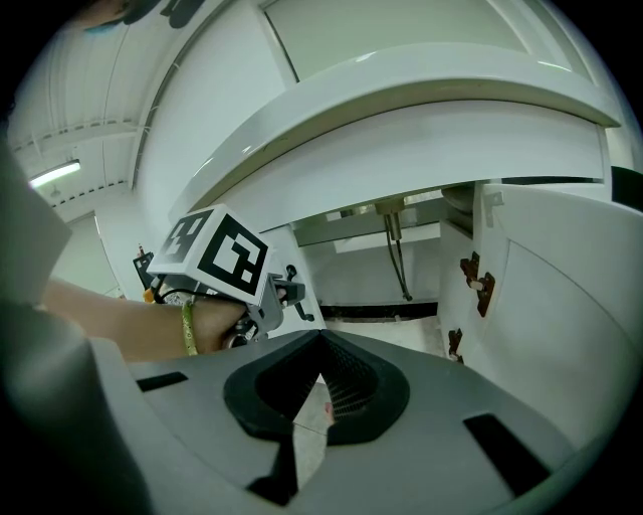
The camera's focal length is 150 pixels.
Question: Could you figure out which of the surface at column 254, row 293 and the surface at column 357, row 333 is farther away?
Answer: the surface at column 357, row 333

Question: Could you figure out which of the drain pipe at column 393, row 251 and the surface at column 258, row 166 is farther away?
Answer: the drain pipe at column 393, row 251

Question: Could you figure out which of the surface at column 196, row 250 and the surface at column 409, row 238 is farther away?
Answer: the surface at column 409, row 238

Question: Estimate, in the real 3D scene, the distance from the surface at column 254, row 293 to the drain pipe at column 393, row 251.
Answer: 0.583 metres

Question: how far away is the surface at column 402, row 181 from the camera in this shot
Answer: 0.145 metres

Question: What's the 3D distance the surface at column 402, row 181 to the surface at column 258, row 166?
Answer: 0.193 metres

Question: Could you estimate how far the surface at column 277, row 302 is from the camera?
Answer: 0.143 metres

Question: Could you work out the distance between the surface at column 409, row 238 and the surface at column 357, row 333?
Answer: 0.421 metres

